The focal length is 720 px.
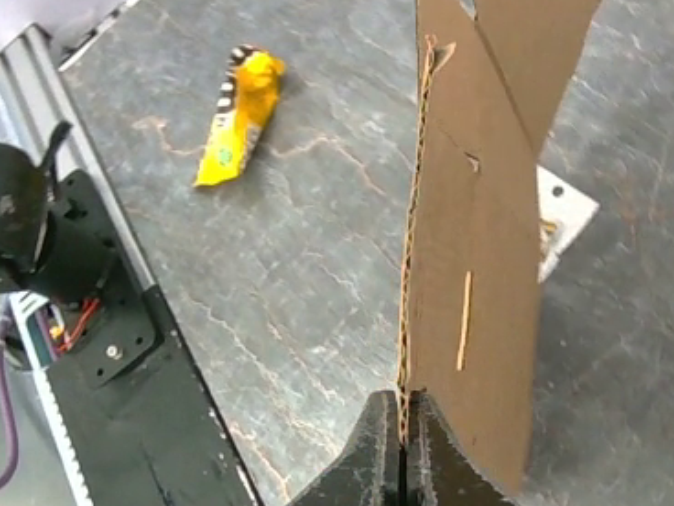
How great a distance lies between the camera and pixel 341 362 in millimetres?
479

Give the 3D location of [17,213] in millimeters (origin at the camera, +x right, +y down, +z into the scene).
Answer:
(-206, -24, 490)

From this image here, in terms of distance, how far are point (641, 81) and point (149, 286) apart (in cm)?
39.0

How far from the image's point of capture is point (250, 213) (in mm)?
561

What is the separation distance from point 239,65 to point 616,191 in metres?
0.295

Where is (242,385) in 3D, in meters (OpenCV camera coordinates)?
(-0.065, 0.094, 0.506)

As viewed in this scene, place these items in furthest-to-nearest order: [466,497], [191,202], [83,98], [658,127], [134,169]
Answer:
1. [83,98]
2. [134,169]
3. [191,202]
4. [658,127]
5. [466,497]

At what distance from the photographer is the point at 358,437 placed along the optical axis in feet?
0.376

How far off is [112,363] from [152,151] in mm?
187

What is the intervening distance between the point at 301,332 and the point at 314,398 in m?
0.049

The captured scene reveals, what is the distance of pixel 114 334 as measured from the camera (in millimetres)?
565

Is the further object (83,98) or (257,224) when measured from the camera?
(83,98)

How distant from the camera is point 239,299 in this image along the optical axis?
536 millimetres

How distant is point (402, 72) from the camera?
0.546 metres

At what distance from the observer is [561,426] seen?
397mm

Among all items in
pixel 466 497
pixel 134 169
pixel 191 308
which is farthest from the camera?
pixel 134 169

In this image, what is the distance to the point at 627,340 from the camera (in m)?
0.399

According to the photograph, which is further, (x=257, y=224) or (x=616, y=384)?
(x=257, y=224)

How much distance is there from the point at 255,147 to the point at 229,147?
3.6 centimetres

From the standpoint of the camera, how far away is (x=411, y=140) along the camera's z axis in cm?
52.0

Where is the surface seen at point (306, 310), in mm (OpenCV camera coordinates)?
(-20, 41, 506)

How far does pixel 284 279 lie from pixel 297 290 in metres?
0.015

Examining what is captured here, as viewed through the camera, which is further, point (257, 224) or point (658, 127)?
point (257, 224)
